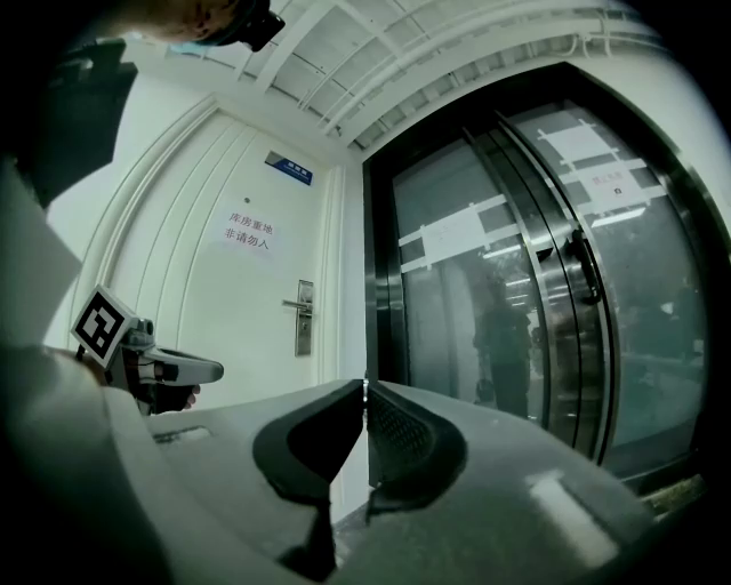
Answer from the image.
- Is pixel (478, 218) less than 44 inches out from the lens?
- Yes
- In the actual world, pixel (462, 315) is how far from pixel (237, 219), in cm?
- 101.3 centimeters
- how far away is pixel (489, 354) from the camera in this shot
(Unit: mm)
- 579 millimeters
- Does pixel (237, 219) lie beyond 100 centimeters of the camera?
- No
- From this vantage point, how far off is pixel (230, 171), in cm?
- 53.0 centimeters
